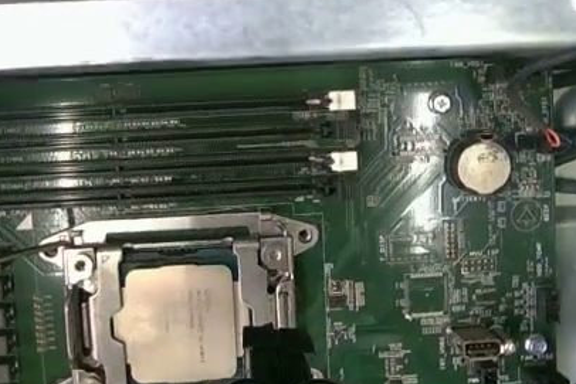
Question: How far off is the motherboard from whoever took this picture?
[A] 31.1 inches
[B] 20.1 inches
[C] 13.0 inches
[D] 8.4 inches
Answer: [D] 8.4 inches

Question: Planning a pinch grasp on the cpu: how wide is it?
[A] 1.8 inches
[B] 3.8 inches
Answer: [A] 1.8 inches

Question: What's the spatial distance between the cpu at (182, 318) and the motherboard at (413, 216)?
[A] 2.1 inches
[B] 0.7 inches
[C] 1.2 inches
[D] 3.7 inches
Answer: [D] 3.7 inches

